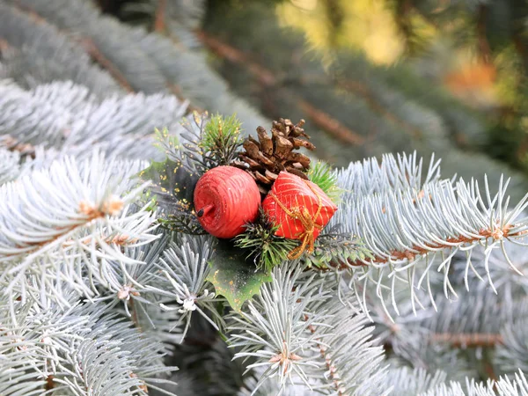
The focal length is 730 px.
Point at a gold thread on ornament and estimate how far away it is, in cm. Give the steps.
Position in the image: (305, 223)
Opposite edges: (300, 256), (303, 180)
Span in the image = sqrt((303 - 300)^2 + (256 - 180)^2) = 76 px
True span ≈ 2.7 cm
Depth = focal length * true span / span in the image = 730 * 2.7 / 76 = 25.9 cm
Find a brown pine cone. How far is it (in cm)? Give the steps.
Position in the image: (275, 153)
Opposite edges: (246, 171), (307, 135)
Span in the image = sqrt((307 - 246)^2 + (171 - 135)^2) = 71 px
True span ≈ 2.7 cm
Depth = focal length * true span / span in the image = 730 * 2.7 / 71 = 27.8 cm
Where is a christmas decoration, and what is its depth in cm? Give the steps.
Position in the image: (238, 199)
Opposite edges: (158, 144), (347, 260)
Span in the image = sqrt((347 - 158)^2 + (260 - 144)^2) = 222 px
True span ≈ 8.2 cm
Depth = focal length * true span / span in the image = 730 * 8.2 / 222 = 27.0 cm
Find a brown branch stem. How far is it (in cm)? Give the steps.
Position in the image: (429, 248)
Opposite edges: (320, 269), (523, 232)
Span in the image = sqrt((523 - 320)^2 + (269 - 232)^2) = 206 px
True span ≈ 7.6 cm
Depth = focal length * true span / span in the image = 730 * 7.6 / 206 = 26.9 cm
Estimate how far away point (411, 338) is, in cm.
37.5
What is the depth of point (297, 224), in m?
0.26
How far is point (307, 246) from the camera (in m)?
0.27
